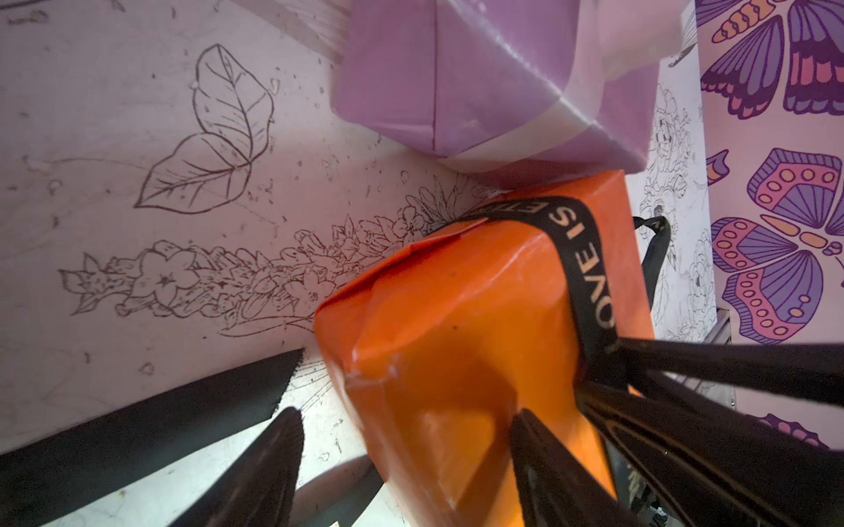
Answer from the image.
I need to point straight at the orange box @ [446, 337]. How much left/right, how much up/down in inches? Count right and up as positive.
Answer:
(0.4, 1.3)
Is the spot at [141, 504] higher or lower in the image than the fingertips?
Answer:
lower
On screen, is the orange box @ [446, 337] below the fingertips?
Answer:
no
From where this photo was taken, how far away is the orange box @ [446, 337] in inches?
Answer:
3.3
